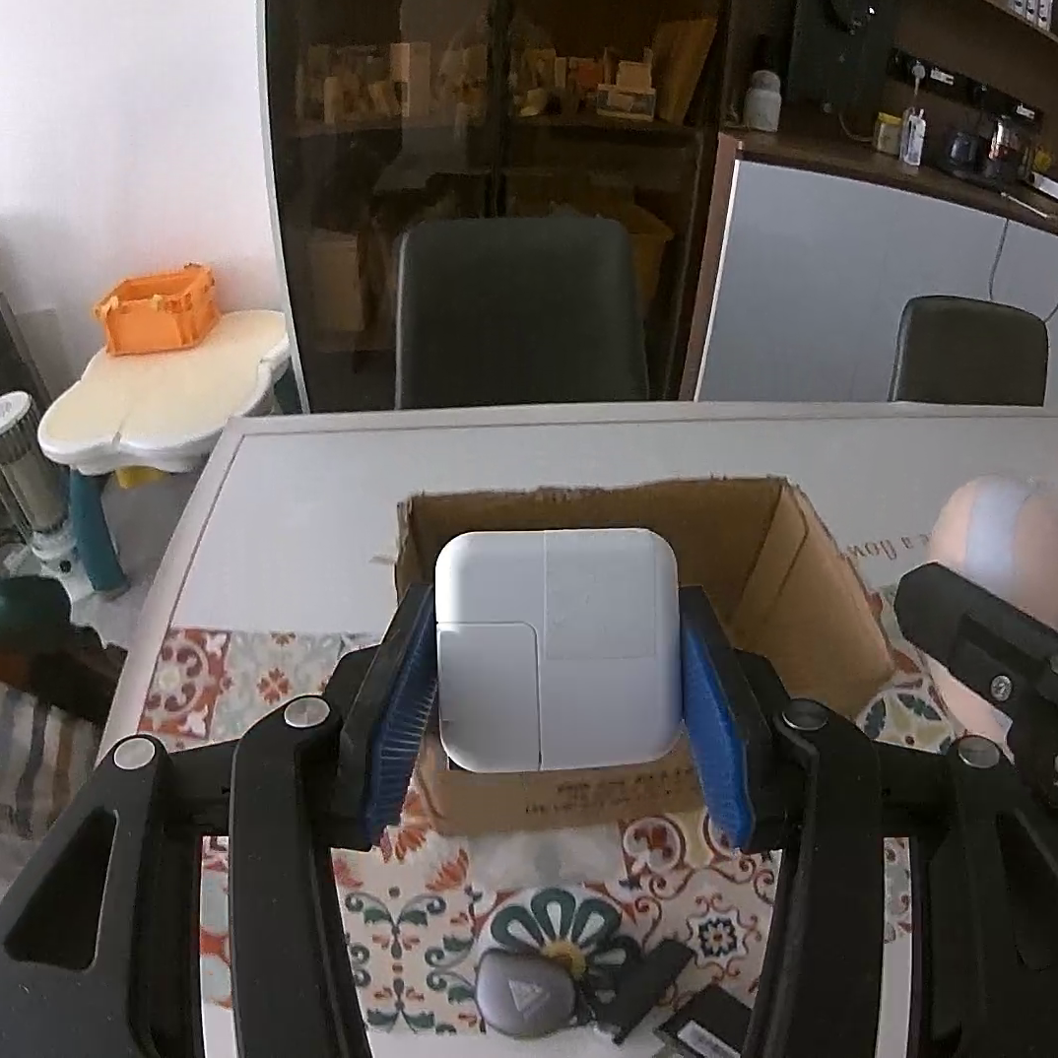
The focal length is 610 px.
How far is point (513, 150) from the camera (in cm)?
109.2
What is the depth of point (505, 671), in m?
0.095
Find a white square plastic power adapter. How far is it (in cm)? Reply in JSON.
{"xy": [558, 650], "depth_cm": 9.6}
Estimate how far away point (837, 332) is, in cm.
115.6
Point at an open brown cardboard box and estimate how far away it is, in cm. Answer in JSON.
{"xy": [799, 566], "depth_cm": 34.0}
